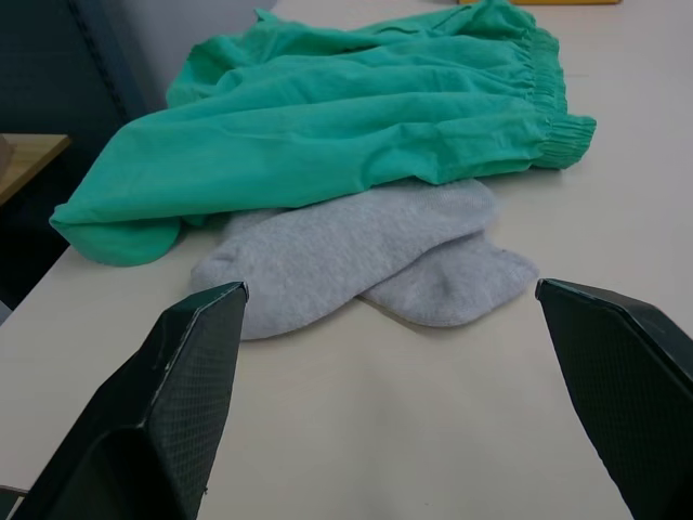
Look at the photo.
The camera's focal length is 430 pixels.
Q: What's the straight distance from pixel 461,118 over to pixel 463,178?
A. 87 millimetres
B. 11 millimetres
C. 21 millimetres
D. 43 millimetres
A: D. 43 millimetres
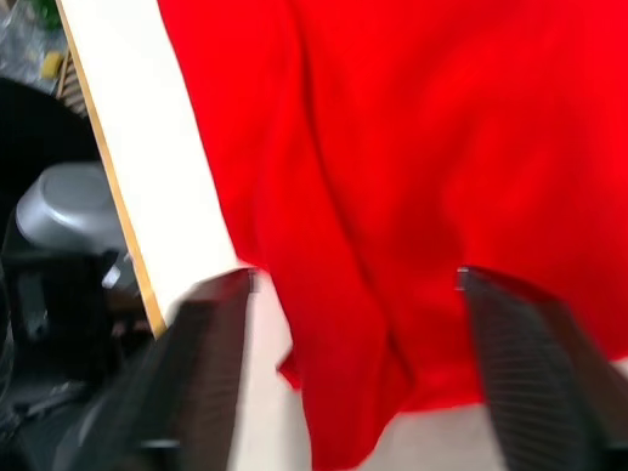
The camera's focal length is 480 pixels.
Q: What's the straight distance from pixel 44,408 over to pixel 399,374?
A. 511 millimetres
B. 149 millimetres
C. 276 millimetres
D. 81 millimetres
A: C. 276 millimetres
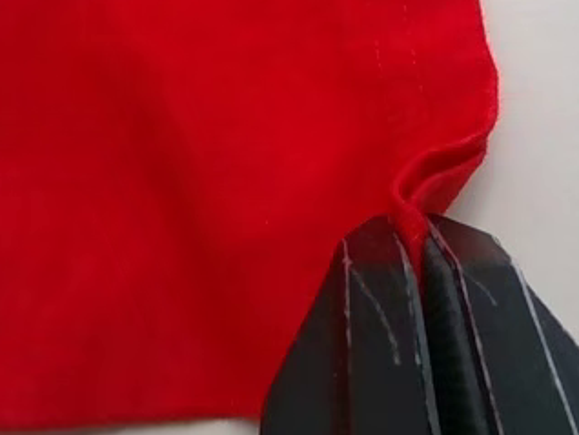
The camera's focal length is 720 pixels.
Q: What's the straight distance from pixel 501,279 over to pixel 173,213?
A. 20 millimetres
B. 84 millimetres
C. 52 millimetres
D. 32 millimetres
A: C. 52 millimetres
